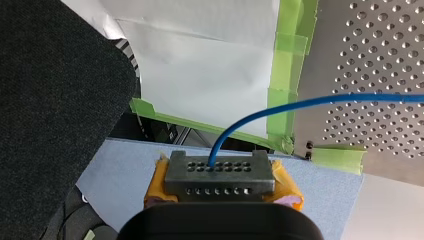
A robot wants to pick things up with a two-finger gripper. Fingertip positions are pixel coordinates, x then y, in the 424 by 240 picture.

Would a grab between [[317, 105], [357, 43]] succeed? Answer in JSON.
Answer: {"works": true}

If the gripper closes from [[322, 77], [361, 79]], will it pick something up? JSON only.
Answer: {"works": false, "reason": "too_narrow"}

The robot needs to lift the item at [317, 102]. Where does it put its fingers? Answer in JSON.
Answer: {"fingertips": [[291, 75], [398, 81]]}

